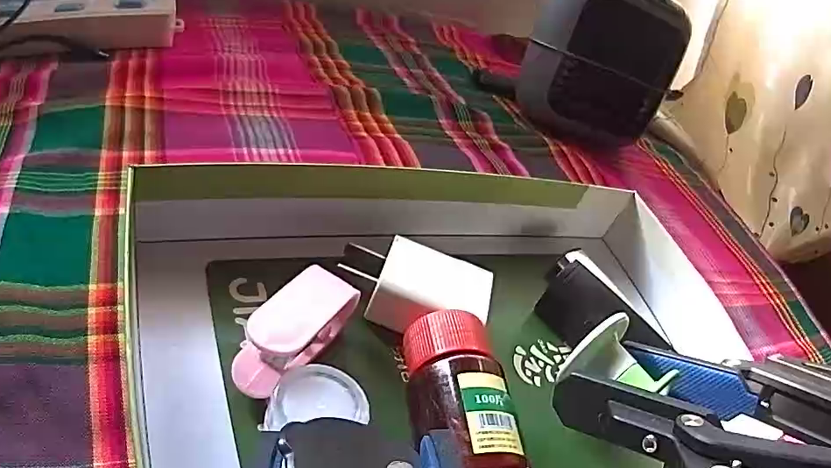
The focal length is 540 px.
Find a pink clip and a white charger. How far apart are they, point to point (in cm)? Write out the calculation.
Pink clip: at (295, 327), depth ≈ 15.0 cm
White charger: at (426, 283), depth ≈ 18.1 cm
Gap across the image ≈ 4.3 cm
Depth gap = 18.1 - 15.0 = 3.1 cm
Distance = sqrt(gap across the image^2 + depth gap^2) = sqrt(4.3^2 + 3.1^2) = 5.3 cm
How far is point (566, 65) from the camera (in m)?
0.315
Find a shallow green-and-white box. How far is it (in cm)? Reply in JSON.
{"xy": [378, 217], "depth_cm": 21.2}
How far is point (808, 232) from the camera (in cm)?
45.1
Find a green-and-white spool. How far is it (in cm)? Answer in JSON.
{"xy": [606, 349], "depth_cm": 17.0}
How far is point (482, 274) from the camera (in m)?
0.192
